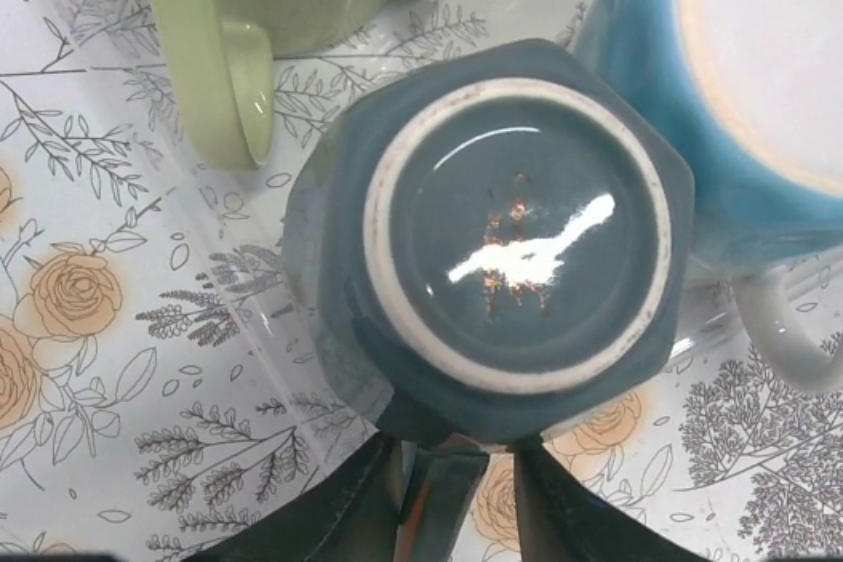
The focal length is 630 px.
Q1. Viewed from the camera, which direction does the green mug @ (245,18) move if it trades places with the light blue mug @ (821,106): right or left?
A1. right

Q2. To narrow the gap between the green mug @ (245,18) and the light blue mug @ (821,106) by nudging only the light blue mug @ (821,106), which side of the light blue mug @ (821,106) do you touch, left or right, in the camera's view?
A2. right

